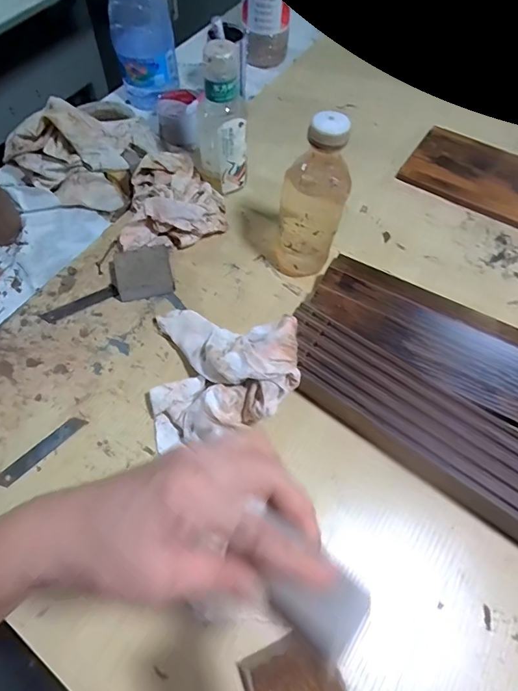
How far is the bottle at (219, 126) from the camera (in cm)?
60.0
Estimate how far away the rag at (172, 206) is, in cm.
63.9
